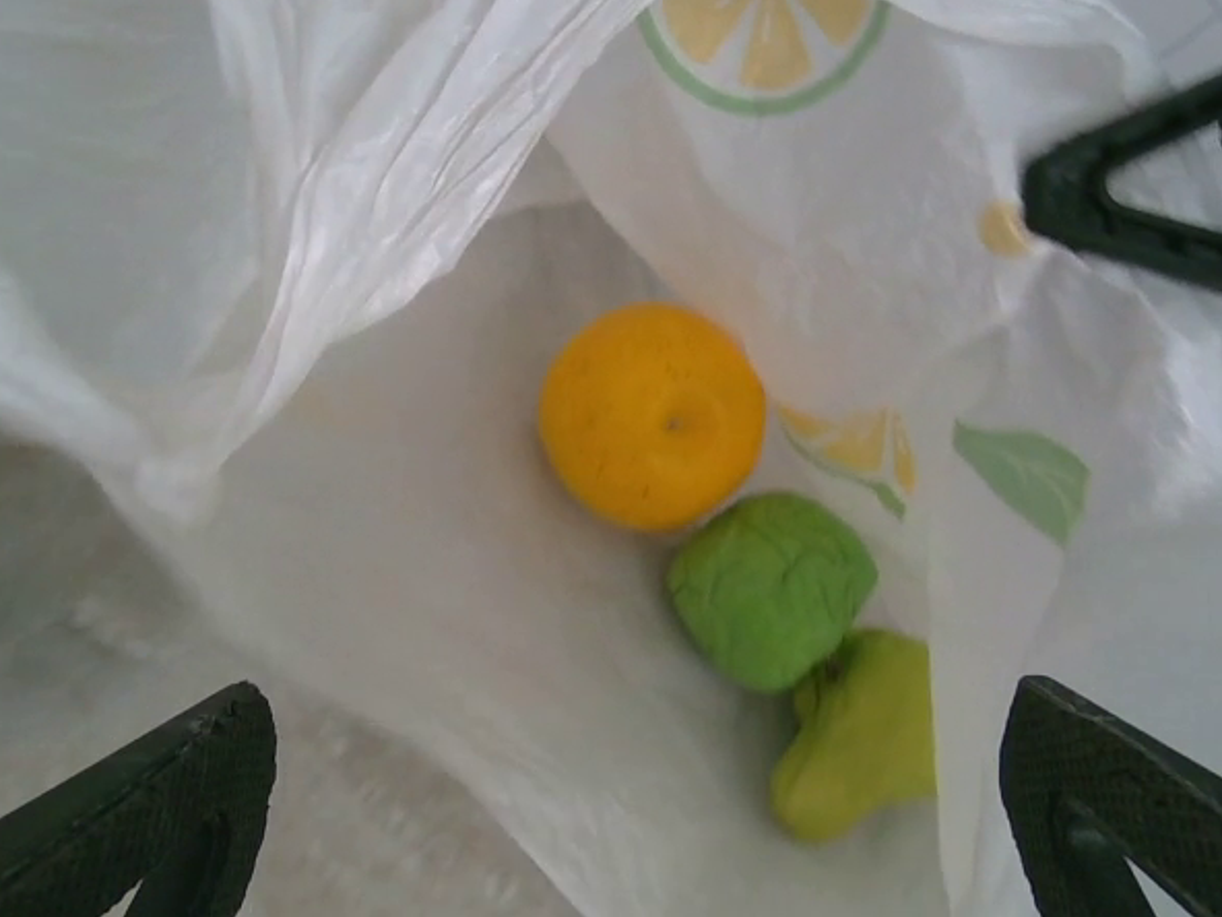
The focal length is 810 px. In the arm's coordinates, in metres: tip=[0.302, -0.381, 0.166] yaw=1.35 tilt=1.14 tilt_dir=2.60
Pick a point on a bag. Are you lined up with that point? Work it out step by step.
Bag: at (382, 546)
Going straight down, the gripper lands at: (292, 842)
Gap right in the image ≈ 0.011 m
Gap up in the image ≈ 0.085 m
Image right, in the arm's axes = (cos(yaw), sin(yaw)) = (cos(1.35), sin(1.35)) = (0.219, 0.976)
Image up, in the arm's axes = (-sin(yaw), cos(yaw)) = (-0.976, 0.219)
Move = gap right × image right + gap up × image up = 0.011 × (0.219, 0.976) + 0.085 × (-0.976, 0.219) = (-0.081, 0.029) m
Goal = tip + move = (0.302, -0.381) + (-0.081, 0.029) = (0.221, -0.352) m
Distance to move = √((-0.081)² + 0.029²) = 0.086 m
Lined up (within 0.02 m)? 0.086 ≥ 0.02, so no
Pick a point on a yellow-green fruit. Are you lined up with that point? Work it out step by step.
Yellow-green fruit: at (855, 732)
Going straight down, the gripper lands at: (292, 842)
Gap right in the image ≈ 0.171 m
Gap up in the image ≈ 0.040 m
Image right, in the arm's axes = (cos(yaw), sin(yaw)) = (cos(1.35), sin(1.35)) = (0.219, 0.976)
Image up, in the arm's axes = (-sin(yaw), cos(yaw)) = (-0.976, 0.219)
Move = gap right × image right + gap up × image up = 0.171 × (0.219, 0.976) + 0.040 × (-0.976, 0.219) = (-0.002, 0.176) m
Goal = tip + move = (0.302, -0.381) + (-0.002, 0.176) = (0.300, -0.205) m
Distance to move = √((-0.002)² + 0.176²) = 0.176 m
Lined up (within 0.02 m)? 0.176 ≥ 0.02, so no
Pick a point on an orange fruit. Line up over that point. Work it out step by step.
Orange fruit: at (649, 414)
Going straight down, the gripper lands at: (292, 842)
Gap right in the image ≈ 0.072 m
Gap up in the image ≈ 0.126 m
Image right, in the arm's axes = (cos(yaw), sin(yaw)) = (cos(1.35), sin(1.35)) = (0.219, 0.976)
Image up, in the arm's axes = (-sin(yaw), cos(yaw)) = (-0.976, 0.219)
Move = gap right × image right + gap up × image up = 0.072 × (0.219, 0.976) + 0.126 × (-0.976, 0.219) = (-0.107, 0.098) m
Goal = tip + move = (0.302, -0.381) + (-0.107, 0.098) = (0.195, -0.283) m
Distance to move = √((-0.107)² + 0.098²) = 0.145 m
Lined up before the move (within 0.02 m)? 0.145 ≥ 0.02, so no
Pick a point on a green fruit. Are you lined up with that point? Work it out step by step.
Green fruit: at (770, 585)
Going straight down, the gripper lands at: (292, 842)
Gap right in the image ≈ 0.131 m
Gap up in the image ≈ 0.084 m
Image right, in the arm's axes = (cos(yaw), sin(yaw)) = (cos(1.35), sin(1.35)) = (0.219, 0.976)
Image up, in the arm's axes = (-sin(yaw), cos(yaw)) = (-0.976, 0.219)
Move = gap right × image right + gap up × image up = 0.131 × (0.219, 0.976) + 0.084 × (-0.976, 0.219) = (-0.053, 0.146) m
Goal = tip + move = (0.302, -0.381) + (-0.053, 0.146) = (0.249, -0.235) m
Distance to move = √((-0.053)² + 0.146²) = 0.155 m
Lined up (within 0.02 m)? 0.155 ≥ 0.02, so no
